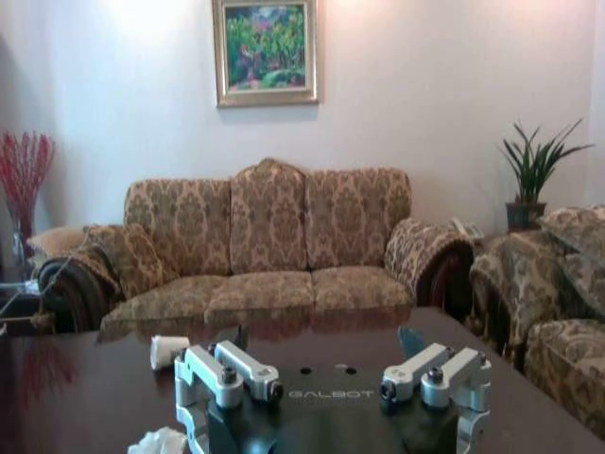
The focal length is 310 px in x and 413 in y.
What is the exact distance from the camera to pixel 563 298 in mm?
1194

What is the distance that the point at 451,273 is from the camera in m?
1.547

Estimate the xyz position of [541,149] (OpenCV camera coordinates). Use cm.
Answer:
(168.5, -43.8, 217.1)

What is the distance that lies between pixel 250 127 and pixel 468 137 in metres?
1.709

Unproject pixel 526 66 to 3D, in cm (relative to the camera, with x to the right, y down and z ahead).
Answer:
(170.9, -95.9, 235.4)

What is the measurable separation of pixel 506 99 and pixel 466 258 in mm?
1426

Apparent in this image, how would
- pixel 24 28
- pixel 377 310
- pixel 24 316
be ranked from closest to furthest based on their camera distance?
pixel 377 310 < pixel 24 316 < pixel 24 28

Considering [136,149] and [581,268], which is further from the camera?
[136,149]

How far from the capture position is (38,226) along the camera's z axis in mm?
2348

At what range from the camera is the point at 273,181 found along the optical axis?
6.980ft

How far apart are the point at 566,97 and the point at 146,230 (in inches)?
127.45

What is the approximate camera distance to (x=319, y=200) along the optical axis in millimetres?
2093

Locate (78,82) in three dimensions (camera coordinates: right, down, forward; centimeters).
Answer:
(-170.4, -83.8, 227.7)

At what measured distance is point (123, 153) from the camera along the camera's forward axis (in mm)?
2330

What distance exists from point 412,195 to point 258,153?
123.3 cm

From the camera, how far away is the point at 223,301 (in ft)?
5.013

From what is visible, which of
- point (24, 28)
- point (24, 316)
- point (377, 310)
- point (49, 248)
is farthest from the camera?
point (24, 28)

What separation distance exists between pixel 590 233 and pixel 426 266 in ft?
2.012

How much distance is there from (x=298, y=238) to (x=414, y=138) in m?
1.111

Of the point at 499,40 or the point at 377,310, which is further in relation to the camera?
the point at 499,40

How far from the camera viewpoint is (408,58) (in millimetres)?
2330

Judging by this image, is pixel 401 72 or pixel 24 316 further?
pixel 401 72

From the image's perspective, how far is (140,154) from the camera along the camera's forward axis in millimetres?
2335
